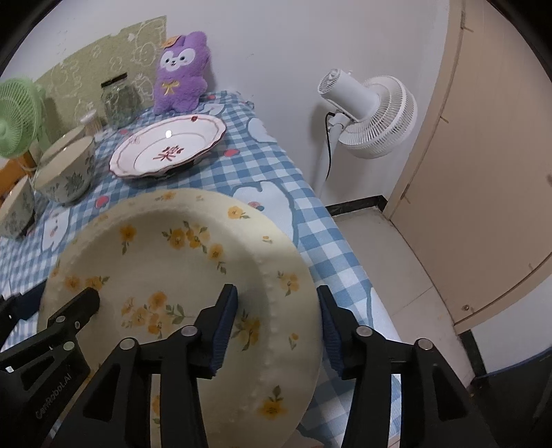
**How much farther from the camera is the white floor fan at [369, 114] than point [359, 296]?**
Roughly 308 millimeters

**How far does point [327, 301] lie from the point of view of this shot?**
Roughly 97 millimeters

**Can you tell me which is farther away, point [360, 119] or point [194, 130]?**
Point [360, 119]

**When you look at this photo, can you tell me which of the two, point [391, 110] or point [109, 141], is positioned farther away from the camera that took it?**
Point [391, 110]

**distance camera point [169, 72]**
Roughly 323 millimeters

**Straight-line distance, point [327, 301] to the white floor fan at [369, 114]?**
Roughly 566 millimeters

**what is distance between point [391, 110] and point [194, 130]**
Roughly 467 millimeters

